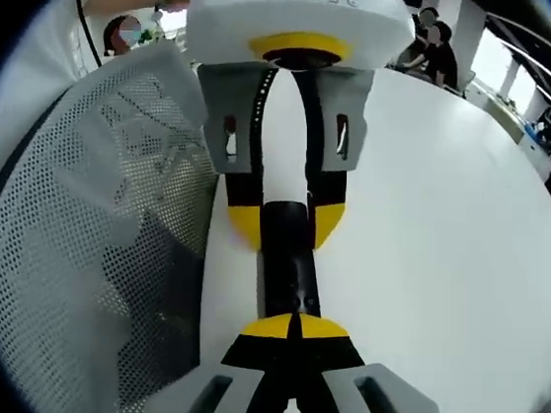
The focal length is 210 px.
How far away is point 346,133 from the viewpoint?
11.8 cm

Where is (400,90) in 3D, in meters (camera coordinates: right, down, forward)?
(0.320, -0.312, 0.413)

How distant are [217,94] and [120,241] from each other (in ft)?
0.421

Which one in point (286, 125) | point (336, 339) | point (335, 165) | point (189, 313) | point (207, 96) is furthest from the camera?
point (286, 125)

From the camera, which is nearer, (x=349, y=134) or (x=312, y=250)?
(x=349, y=134)

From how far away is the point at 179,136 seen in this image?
0.205 metres

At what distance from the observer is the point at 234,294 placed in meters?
0.151

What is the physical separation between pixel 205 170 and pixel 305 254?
0.146 meters

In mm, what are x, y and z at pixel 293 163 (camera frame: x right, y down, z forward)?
(20, -49, 232)

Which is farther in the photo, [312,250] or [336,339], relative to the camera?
[312,250]

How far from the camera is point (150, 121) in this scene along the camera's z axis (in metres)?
0.168

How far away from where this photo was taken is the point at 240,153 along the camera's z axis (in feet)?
0.398

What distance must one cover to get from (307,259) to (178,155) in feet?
0.546

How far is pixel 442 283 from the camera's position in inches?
5.70

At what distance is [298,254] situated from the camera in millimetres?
158

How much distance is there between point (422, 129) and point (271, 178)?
1.009 ft

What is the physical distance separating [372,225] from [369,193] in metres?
0.040

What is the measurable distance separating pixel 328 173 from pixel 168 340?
181 millimetres

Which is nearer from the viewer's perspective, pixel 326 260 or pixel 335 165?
pixel 335 165

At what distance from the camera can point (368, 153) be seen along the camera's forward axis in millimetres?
245

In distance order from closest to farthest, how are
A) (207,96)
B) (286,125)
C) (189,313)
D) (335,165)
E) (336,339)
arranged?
(336,339) < (207,96) < (335,165) < (189,313) < (286,125)

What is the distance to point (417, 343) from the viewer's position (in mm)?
117

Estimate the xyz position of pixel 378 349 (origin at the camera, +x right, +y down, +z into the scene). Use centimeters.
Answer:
(7.9, 11.2, 12.0)
